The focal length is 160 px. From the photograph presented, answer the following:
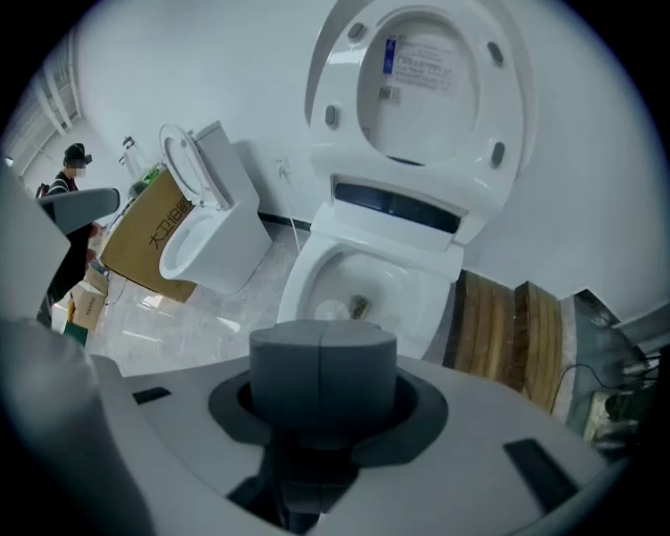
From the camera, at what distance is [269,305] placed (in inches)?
31.87

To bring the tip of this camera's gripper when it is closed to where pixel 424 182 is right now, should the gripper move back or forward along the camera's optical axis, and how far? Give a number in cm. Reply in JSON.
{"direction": "forward", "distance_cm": 13.8}

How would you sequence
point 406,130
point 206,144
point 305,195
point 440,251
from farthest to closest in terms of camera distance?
point 305,195
point 206,144
point 440,251
point 406,130

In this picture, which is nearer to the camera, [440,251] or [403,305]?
[440,251]

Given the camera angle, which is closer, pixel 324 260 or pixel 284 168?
pixel 324 260

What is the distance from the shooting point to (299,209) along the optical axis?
2.719 ft

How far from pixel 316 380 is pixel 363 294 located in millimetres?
531

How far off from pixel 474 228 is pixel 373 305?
1.327 ft

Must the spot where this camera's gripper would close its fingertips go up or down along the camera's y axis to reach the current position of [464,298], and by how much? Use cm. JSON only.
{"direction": "down", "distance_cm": 7.7}

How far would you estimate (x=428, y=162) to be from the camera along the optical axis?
272 millimetres

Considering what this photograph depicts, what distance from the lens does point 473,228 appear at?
10.28 inches

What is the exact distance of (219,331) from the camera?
0.763m

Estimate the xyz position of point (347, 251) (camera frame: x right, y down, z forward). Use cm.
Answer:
(5.0, -6.1, 50.0)

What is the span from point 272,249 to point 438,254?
35.13 inches

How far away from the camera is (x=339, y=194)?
36.4 cm

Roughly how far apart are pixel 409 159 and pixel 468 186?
0.480 feet

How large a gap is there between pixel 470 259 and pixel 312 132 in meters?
0.791

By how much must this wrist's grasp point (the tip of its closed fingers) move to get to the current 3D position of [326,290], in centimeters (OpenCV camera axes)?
(-1.0, 1.1, 40.4)

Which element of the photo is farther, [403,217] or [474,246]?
[474,246]

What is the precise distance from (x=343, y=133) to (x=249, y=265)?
2.689ft

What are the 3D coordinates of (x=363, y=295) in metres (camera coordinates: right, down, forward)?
(0.121, 0.093, 0.578)

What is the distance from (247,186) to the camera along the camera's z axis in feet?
2.057

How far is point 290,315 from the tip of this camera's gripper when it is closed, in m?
0.270

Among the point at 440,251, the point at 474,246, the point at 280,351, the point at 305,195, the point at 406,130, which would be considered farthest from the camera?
the point at 305,195

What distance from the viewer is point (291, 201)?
2.603 ft

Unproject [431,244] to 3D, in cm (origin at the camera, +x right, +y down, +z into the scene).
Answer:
(23.4, -6.1, 32.9)

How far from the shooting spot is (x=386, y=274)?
1.619 feet
